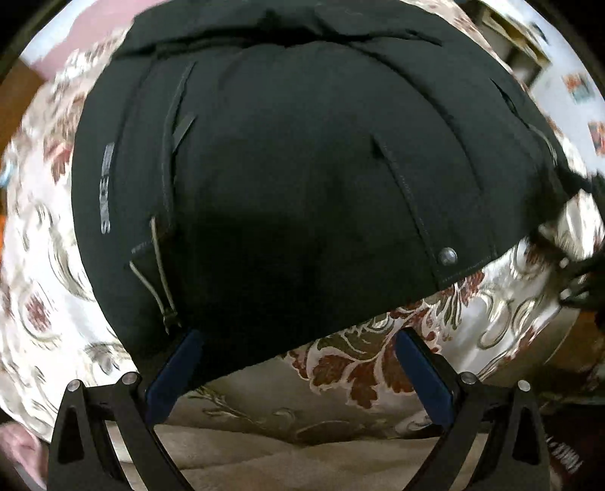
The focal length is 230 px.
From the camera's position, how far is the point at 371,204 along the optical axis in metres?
0.129

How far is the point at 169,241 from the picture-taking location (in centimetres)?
12.4

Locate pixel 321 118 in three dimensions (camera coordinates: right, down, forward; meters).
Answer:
(0.014, -0.091, 0.126)

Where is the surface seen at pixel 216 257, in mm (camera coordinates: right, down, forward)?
(-46, -3, 127)

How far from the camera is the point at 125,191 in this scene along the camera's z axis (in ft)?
0.394

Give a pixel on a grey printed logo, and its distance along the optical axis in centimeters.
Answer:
(106,188), 11.7 centimeters

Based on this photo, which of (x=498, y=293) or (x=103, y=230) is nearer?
(x=103, y=230)

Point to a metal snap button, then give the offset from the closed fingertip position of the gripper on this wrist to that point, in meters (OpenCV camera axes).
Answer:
(447, 257), offset (0.095, -0.039, -0.004)

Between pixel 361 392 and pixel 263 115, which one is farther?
pixel 361 392

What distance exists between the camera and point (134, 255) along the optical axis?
4.79 inches

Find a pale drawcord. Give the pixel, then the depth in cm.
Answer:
(161, 269), 12.3 cm

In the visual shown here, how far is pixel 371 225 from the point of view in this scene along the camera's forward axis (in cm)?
13.0

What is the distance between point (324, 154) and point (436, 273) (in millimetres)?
101

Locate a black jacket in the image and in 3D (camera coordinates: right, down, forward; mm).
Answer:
(302,170), at (2, -54, 128)

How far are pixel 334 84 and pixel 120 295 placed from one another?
20.1 cm

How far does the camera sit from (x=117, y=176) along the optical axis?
0.118 m

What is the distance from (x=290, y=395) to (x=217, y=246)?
11.1 centimetres

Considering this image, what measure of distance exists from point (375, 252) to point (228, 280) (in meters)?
0.086

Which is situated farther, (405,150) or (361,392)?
(361,392)

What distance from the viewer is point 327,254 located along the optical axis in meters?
0.131

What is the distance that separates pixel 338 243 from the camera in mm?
131
